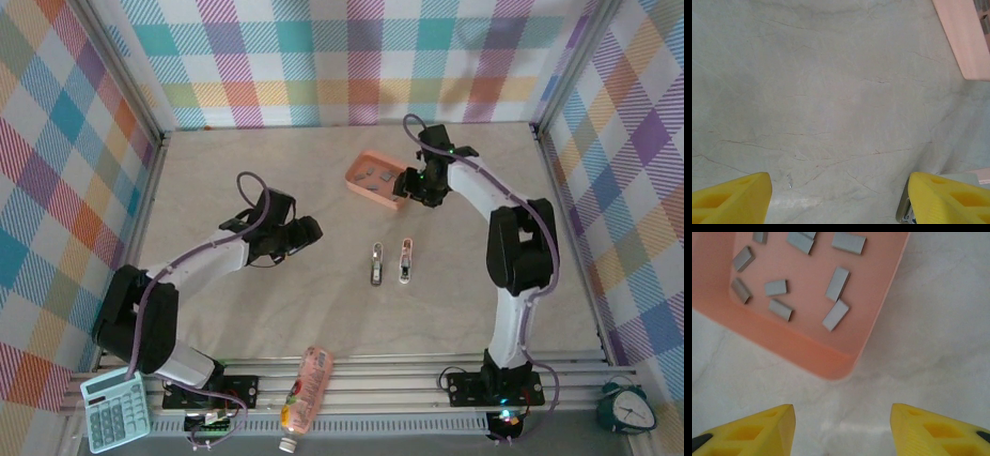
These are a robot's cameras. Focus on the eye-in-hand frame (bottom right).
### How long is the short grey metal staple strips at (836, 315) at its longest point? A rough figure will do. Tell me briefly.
It's about 3 cm long.

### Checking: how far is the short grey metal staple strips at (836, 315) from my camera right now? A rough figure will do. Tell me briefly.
The depth is 16 cm.

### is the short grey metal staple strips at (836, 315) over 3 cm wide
no

